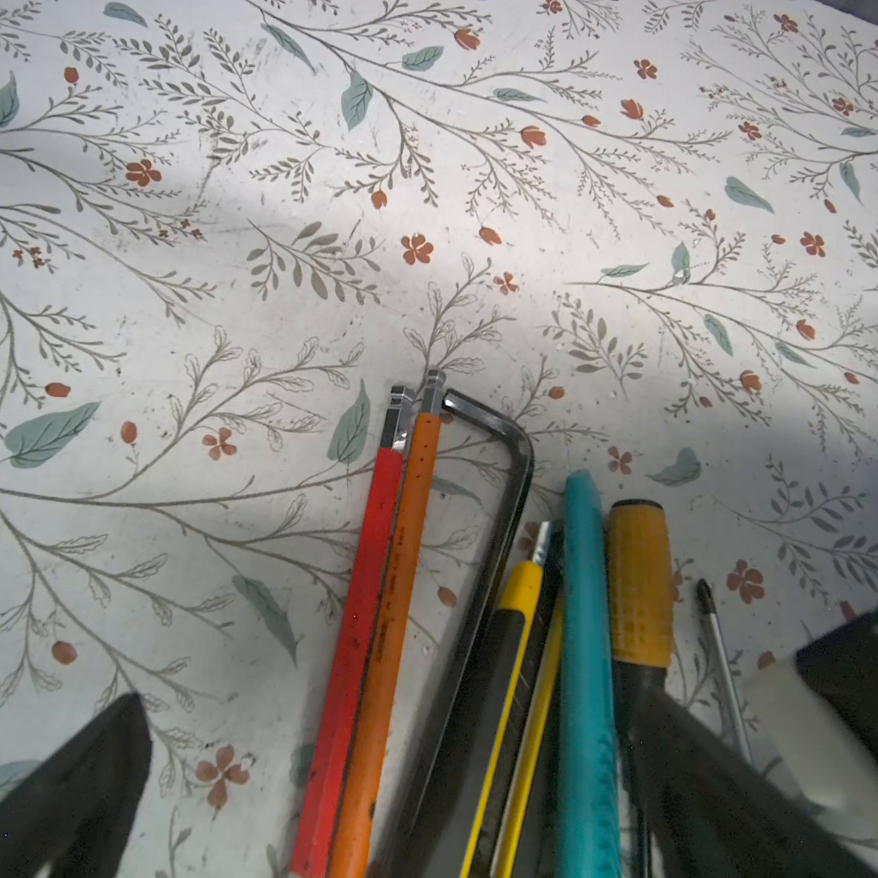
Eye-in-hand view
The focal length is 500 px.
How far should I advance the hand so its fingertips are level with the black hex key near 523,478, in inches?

4.4 in

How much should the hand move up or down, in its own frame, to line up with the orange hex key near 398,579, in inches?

Down 1.3 in

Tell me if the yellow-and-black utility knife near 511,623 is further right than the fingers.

Yep

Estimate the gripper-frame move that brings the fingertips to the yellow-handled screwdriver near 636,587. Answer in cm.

Right 9.2 cm, down 3.9 cm, forward 7.7 cm

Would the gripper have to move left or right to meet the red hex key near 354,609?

Left

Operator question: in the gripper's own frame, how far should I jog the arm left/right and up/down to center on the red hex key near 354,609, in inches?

Left 0.4 in, down 1.5 in

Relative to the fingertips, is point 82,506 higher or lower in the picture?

Higher

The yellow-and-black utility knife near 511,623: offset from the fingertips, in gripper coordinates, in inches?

Right 1.7 in, down 1.7 in, forward 2.6 in

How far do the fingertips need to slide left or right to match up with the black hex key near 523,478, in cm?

Right 5.6 cm

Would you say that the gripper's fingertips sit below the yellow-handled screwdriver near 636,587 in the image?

Yep

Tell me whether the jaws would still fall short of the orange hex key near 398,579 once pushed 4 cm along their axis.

Yep

